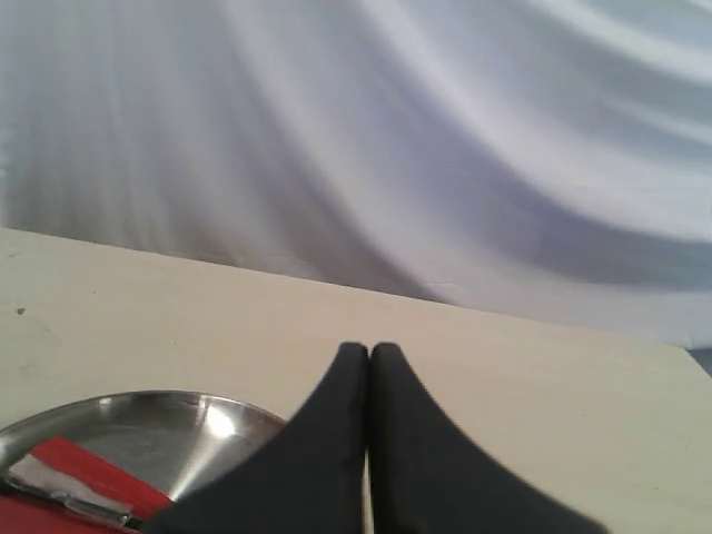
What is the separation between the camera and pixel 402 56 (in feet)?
3.358

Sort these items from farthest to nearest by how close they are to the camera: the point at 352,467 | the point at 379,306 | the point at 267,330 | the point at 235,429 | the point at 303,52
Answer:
1. the point at 303,52
2. the point at 379,306
3. the point at 267,330
4. the point at 235,429
5. the point at 352,467

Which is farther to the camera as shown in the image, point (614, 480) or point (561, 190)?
point (561, 190)

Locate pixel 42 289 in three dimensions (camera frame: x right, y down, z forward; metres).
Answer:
(-0.328, 0.048, 0.581)

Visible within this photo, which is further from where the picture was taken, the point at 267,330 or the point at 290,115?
the point at 290,115

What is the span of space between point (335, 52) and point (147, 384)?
0.753m

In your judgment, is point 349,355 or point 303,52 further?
point 303,52

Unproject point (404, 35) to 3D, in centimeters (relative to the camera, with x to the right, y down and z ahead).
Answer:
(9.0, -38.4, 101.2)

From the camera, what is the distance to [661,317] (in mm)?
1185

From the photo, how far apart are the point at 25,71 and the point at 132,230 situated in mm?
364

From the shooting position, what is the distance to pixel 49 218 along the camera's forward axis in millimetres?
1191

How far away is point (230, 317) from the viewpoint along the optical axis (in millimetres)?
590

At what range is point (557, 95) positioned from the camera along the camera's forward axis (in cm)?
102.6

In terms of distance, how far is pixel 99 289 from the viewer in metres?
0.601

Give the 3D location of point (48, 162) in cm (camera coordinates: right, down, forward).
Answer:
(-63.4, -16.8, 114.5)

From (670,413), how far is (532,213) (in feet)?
1.927

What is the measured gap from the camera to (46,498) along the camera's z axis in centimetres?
33.1

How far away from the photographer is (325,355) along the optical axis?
55.2cm

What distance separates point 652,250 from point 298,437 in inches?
47.45

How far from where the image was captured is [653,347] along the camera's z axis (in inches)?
27.78

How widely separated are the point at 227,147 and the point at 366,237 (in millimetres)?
339

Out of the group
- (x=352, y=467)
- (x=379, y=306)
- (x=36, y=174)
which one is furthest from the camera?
(x=36, y=174)

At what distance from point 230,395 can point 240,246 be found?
2.451 feet
